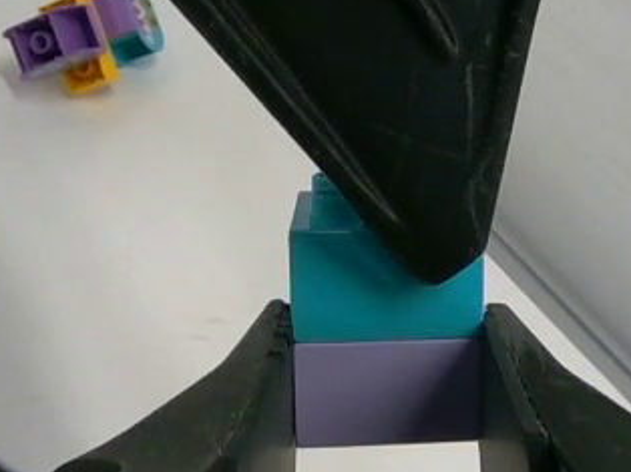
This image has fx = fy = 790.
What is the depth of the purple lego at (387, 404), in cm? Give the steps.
True size: about 1.8 cm
Opposite edges: (385, 342), (389, 443)
Size in the image = sqrt((389 - 385)^2 + (443 - 342)^2) = 101 px
Depth = focal length * true size / size in the image = 790 * 1.8 / 101 = 14.1 cm
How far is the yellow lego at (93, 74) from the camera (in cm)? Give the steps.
True size: about 4.3 cm
Opposite edges: (64, 87), (117, 64)
Size in the image = sqrt((117 - 64)^2 + (87 - 64)^2) = 58 px
Depth = focal length * true size / size in the image = 790 * 4.3 / 58 = 58.6 cm
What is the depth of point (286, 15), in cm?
9.8
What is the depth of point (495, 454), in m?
0.115
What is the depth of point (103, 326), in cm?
44.1
